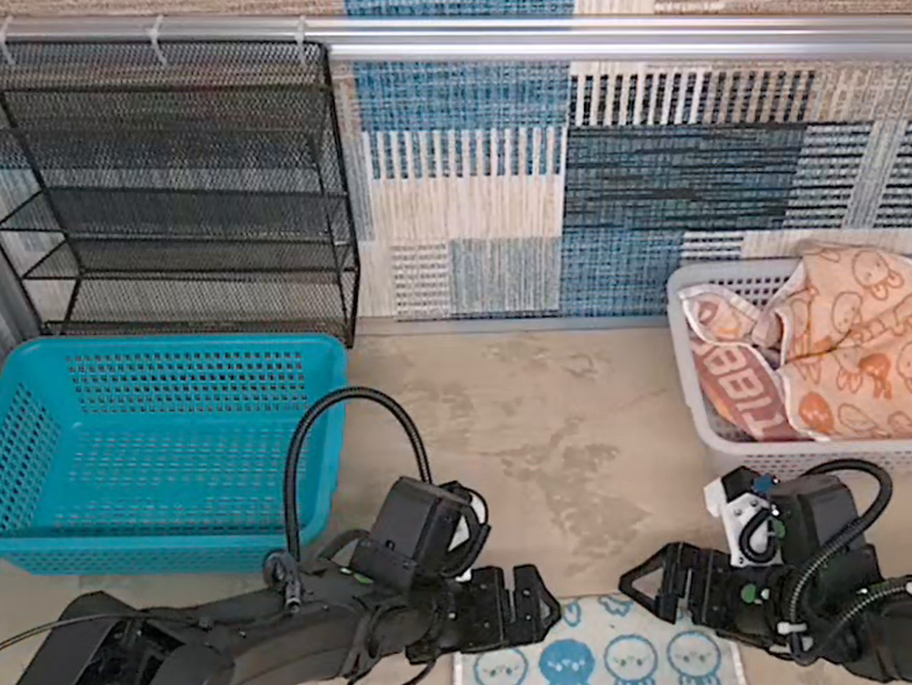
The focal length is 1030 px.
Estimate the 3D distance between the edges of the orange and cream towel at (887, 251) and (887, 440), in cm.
21.1
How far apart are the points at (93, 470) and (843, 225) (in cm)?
87.5
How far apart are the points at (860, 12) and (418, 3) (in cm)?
41.5
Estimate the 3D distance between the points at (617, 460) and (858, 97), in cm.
44.2
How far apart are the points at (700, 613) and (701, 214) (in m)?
0.506
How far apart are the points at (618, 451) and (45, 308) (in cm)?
69.8
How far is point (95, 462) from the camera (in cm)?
111.5
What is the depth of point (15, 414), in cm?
105.0
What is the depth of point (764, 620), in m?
0.835
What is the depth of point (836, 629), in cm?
70.8
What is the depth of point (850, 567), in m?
0.773
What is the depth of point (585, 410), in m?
1.154
